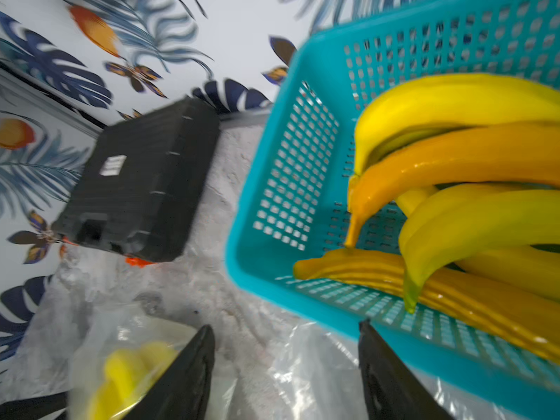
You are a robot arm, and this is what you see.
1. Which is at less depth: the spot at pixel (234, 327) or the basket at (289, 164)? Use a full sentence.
From the camera's viewpoint, the closer of the spot at pixel (234, 327) and the basket at (289, 164) is the basket at (289, 164).
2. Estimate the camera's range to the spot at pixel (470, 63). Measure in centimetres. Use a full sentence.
From the lens, the spot at pixel (470, 63) is about 20.6 cm away.
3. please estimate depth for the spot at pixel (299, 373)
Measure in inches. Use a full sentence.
Seen from the camera, the spot at pixel (299, 373) lies at a depth of 9.7 in.
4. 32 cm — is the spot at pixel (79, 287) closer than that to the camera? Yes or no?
no
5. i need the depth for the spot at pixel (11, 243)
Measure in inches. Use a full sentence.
From the viewpoint of this photo, the spot at pixel (11, 243) is 24.3 in away.
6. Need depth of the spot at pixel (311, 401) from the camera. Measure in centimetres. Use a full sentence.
The distance from the camera to the spot at pixel (311, 401) is 23.1 cm.
